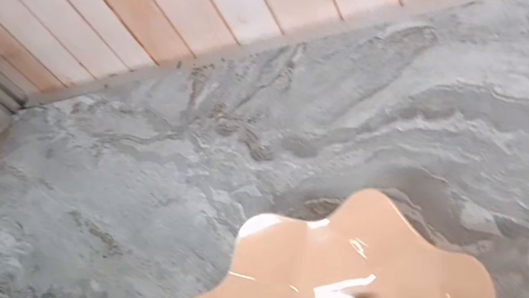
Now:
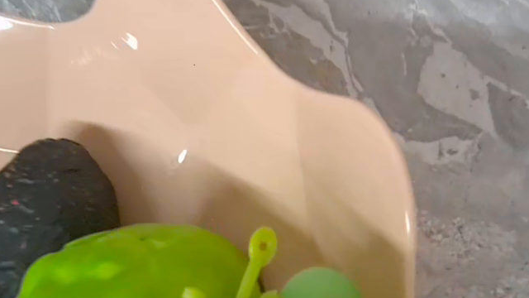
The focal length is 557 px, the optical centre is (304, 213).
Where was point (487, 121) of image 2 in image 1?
[496, 230]
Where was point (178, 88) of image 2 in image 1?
[355, 236]
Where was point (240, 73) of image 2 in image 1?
[387, 222]
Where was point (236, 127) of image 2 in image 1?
[387, 246]
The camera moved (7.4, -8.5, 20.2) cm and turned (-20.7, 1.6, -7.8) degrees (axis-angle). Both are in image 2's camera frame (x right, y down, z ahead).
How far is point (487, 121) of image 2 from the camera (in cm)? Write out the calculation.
Match in image 1: (496, 230)
Lens distortion: small, but non-square pixels can throw off triangulation
Depth by eye ≈ 18.5 cm
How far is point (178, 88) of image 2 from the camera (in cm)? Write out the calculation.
Match in image 1: (355, 236)
Lens distortion: small, but non-square pixels can throw off triangulation
Depth by eye ≈ 18.1 cm
